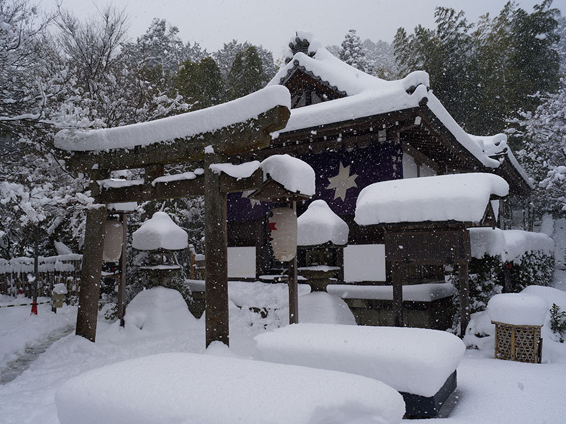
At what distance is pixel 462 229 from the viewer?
665cm

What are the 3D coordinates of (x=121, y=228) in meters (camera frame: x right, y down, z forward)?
(-3.48, 0.35, 8.35)

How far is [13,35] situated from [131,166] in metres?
2.58

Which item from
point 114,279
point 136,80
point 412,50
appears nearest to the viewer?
point 114,279

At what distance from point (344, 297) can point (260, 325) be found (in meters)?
2.07

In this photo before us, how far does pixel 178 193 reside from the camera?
6.98 m

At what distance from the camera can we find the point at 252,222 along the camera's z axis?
11182mm

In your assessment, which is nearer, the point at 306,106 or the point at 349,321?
the point at 349,321

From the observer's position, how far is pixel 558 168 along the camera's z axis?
11531mm

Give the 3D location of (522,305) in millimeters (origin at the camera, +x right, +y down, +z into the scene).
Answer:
(3622, 1416, 6049)

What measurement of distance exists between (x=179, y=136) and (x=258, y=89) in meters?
18.3

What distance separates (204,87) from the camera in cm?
2256

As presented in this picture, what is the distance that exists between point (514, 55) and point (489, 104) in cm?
422

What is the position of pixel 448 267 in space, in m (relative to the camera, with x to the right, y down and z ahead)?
(3.99, 1.36, 9.64)

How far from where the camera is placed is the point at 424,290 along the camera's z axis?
791 cm

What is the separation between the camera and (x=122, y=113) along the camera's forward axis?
43.1 feet

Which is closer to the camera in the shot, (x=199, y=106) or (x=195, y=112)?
(x=195, y=112)

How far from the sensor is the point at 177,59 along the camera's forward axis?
32.9 m

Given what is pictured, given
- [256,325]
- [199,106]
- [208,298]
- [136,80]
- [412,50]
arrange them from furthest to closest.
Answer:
[412,50]
[199,106]
[136,80]
[256,325]
[208,298]

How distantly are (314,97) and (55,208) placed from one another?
7.01 meters

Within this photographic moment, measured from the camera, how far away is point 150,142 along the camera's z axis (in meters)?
6.76

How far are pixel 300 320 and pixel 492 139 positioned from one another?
32.3ft
